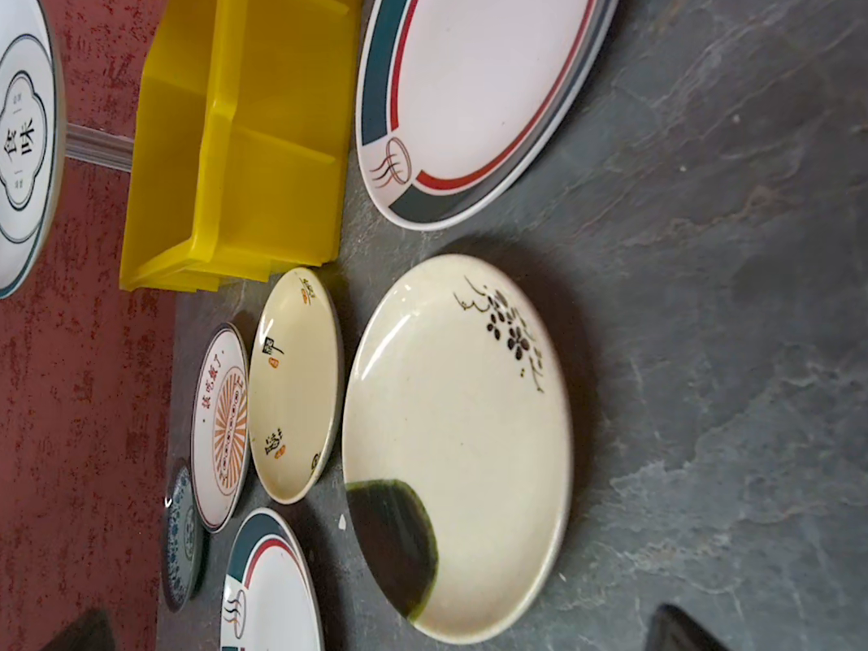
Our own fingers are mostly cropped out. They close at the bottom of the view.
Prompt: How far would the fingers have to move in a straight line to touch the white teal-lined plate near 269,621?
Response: Distance from the fingertips to the white teal-lined plate near 269,621: 35.3 centimeters.

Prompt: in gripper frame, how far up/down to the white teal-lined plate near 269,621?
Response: The TCP, moving up or down in the gripper's frame to center on the white teal-lined plate near 269,621, needs to go 27.3 centimeters down.

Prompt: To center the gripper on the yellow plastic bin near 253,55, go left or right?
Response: With respect to the fingers, the yellow plastic bin is located on the left.

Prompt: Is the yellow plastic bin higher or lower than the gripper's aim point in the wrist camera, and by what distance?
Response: The vertical component of the yellow plastic bin's offset from the gripper axis, in the wrist image, is 7.8 centimeters up.

